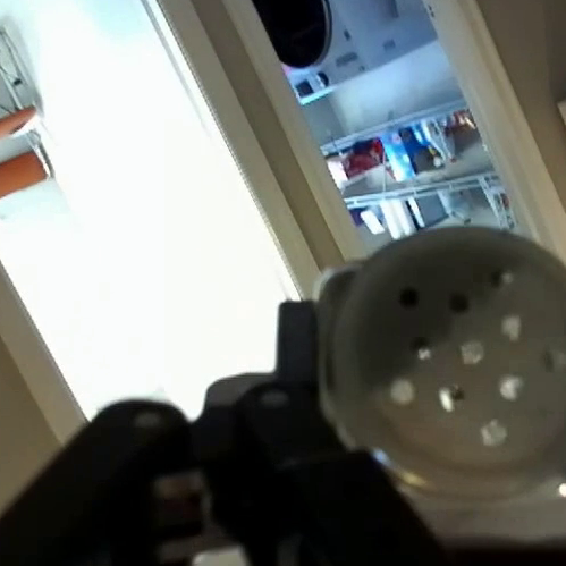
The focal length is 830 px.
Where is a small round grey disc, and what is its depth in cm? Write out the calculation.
Pixel: (467, 358)
Edges: (462, 228), (469, 499)
Apparent size = √((469 - 462)² + (499 - 228)²) = 271 px
Physical size ≈ 4.4 cm
Depth = focal length × physical size / apparent size = 830 × 4.4 / 271 = 13.5 cm
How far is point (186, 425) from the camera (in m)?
0.120
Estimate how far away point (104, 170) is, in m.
3.302
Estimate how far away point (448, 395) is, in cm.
13.4
